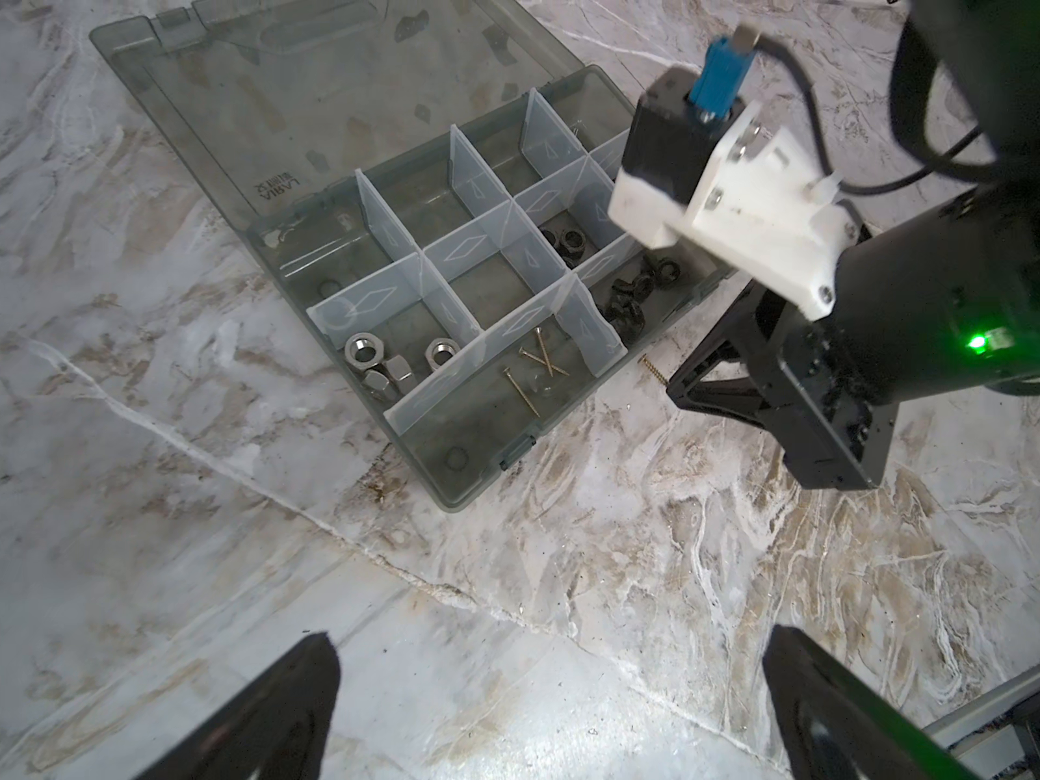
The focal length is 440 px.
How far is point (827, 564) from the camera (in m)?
0.341
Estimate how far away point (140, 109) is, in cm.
30.5
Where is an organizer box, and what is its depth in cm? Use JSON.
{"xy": [480, 483], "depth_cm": 26.3}
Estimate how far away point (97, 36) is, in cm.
29.9
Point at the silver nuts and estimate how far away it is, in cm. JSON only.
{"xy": [402, 370], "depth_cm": 27.7}
